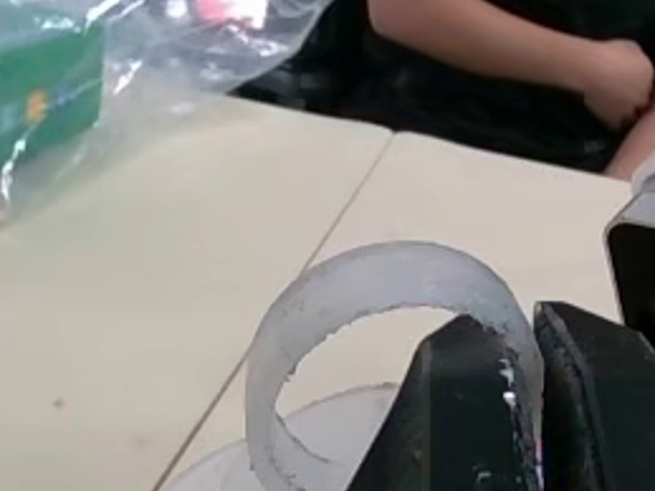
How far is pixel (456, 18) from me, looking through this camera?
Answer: 37 inches.
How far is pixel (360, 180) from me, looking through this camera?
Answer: 24 inches.
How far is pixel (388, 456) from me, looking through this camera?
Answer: 3 inches.
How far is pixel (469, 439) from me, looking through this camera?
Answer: 3 inches.
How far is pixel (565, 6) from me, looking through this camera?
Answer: 37 inches.
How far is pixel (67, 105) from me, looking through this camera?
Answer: 22 inches.
